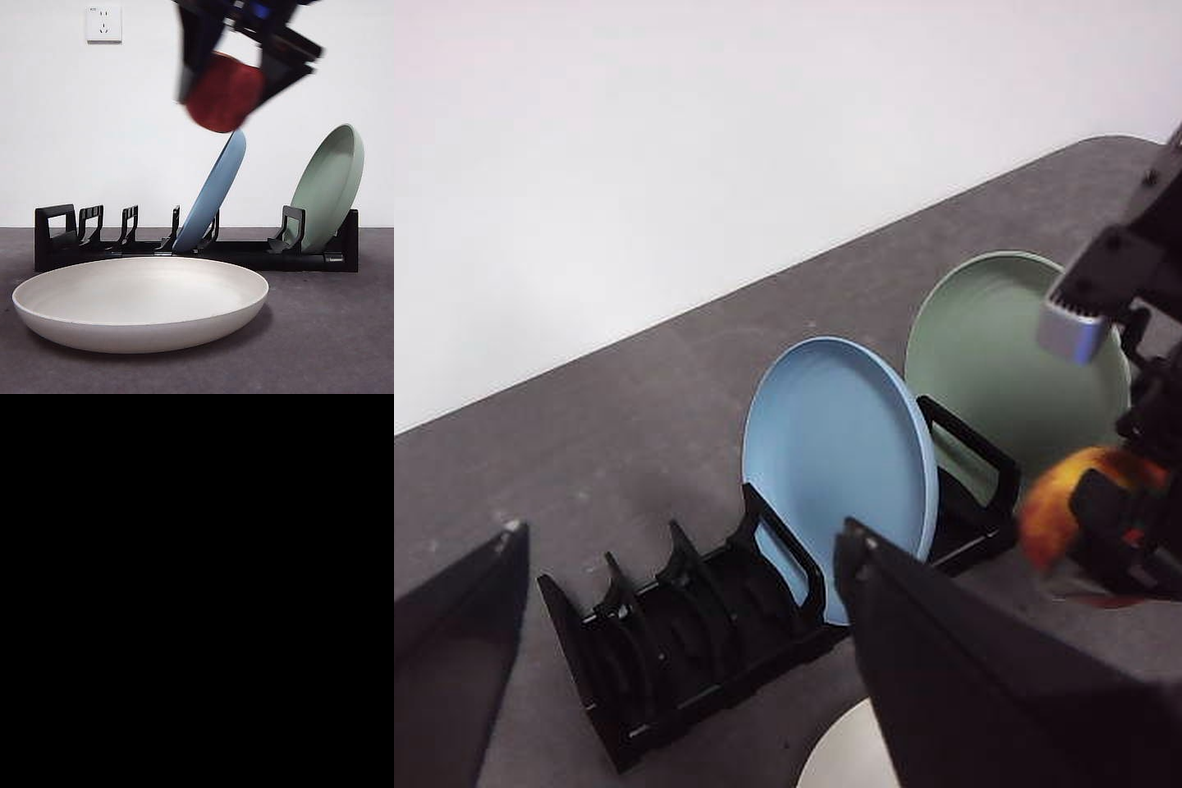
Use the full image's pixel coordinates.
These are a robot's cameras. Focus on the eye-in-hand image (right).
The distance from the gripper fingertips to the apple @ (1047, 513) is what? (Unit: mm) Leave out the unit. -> 245
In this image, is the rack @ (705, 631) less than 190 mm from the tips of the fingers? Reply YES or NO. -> NO
